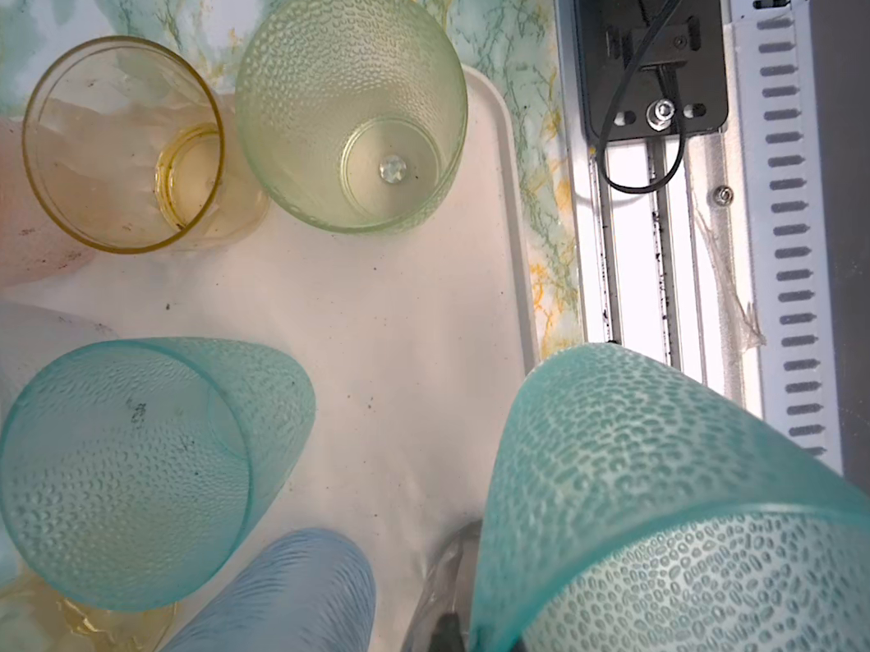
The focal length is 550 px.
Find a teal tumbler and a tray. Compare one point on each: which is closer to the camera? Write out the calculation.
Teal tumbler: pixel (205, 430), depth ~ 17.2 cm
Tray: pixel (402, 314), depth ~ 28.2 cm
Comparison: 17.2 < 28.2
Answer: teal tumbler
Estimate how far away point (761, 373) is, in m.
0.29
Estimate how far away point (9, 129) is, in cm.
20.9
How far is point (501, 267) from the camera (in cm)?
28.1
